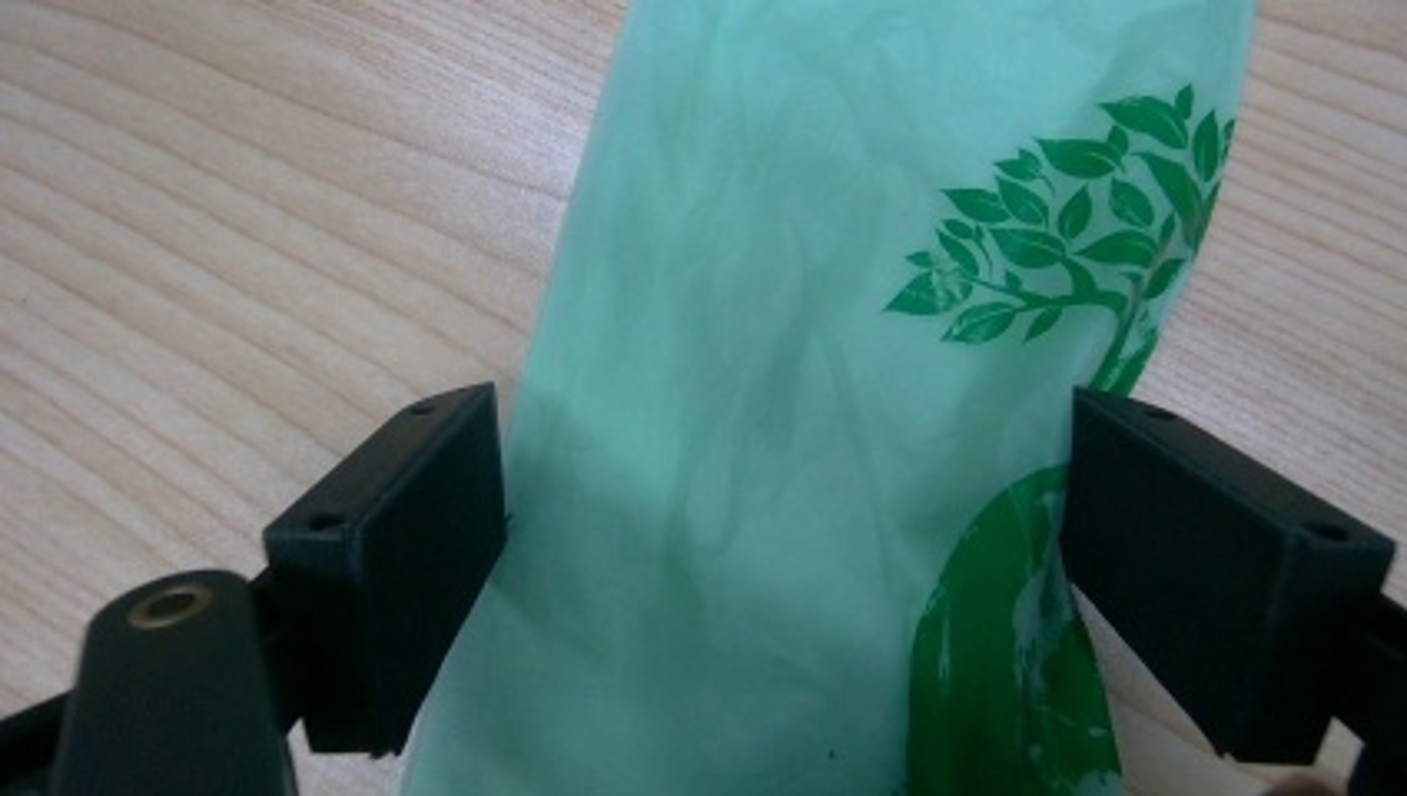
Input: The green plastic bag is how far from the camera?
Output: Around 4.4 in.
